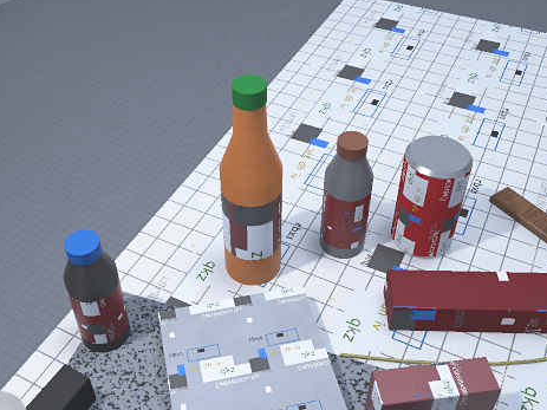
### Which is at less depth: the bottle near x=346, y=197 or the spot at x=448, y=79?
The bottle near x=346, y=197.

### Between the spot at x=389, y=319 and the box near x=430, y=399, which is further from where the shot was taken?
The spot at x=389, y=319.

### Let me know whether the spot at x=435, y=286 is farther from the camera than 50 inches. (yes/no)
No.

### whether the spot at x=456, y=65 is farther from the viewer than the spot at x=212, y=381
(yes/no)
Yes.

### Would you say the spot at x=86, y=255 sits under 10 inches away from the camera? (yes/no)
No.

